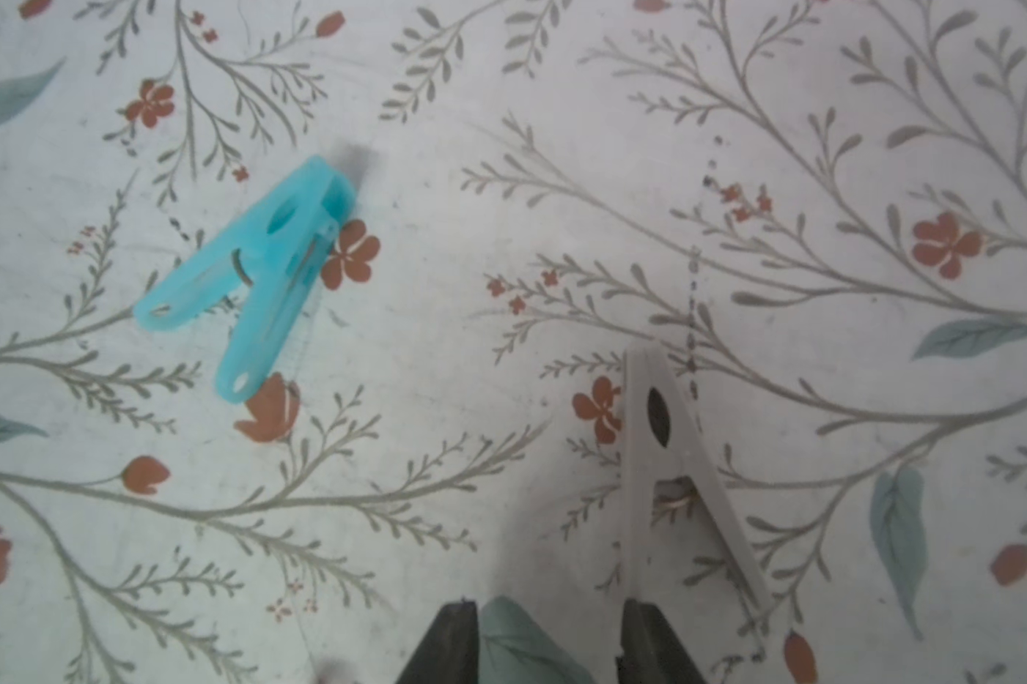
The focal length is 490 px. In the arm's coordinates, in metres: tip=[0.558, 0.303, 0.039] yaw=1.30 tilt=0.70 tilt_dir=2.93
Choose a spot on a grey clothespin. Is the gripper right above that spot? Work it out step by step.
Grey clothespin: pixel (668, 472)
Spot straight below the gripper: (552, 618)
Error right in the picture ≈ 0.026 m
Error up in the picture ≈ 0.029 m
Picture right, in the arm's axes = (cos(yaw), sin(yaw)) = (cos(1.30), sin(1.30)) = (0.267, 0.964)
Picture up, in the arm's axes = (-sin(yaw), cos(yaw)) = (-0.964, 0.267)
Move = error right × picture right + error up × picture up = 0.026 × (0.267, 0.964) + 0.029 × (-0.964, 0.267) = (-0.021, 0.033) m
New position = tip + move = (0.558, 0.303) + (-0.021, 0.033) = (0.537, 0.336) m
Length of the move = √((-0.021)² + 0.033²) = 0.039 m
Lined up (within 0.02 m)? 0.039 ≥ 0.02, so no
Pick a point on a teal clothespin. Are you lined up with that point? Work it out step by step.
Teal clothespin: pixel (264, 267)
Spot straight below the gripper: (552, 618)
Error right in the picture ≈ -0.065 m
Error up in the picture ≈ 0.071 m
Picture right, in the arm's axes = (cos(yaw), sin(yaw)) = (cos(1.30), sin(1.30)) = (0.267, 0.964)
Picture up, in the arm's axes = (-sin(yaw), cos(yaw)) = (-0.964, 0.267)
Move = error right × picture right + error up × picture up = -0.065 × (0.267, 0.964) + 0.071 × (-0.964, 0.267) = (-0.086, -0.044) m
New position = tip + move = (0.558, 0.303) + (-0.086, -0.044) = (0.472, 0.259) m
Length of the move = √((-0.086)² + (-0.044)²) = 0.097 m
Lined up (within 0.02 m)? 0.097 ≥ 0.02, so no
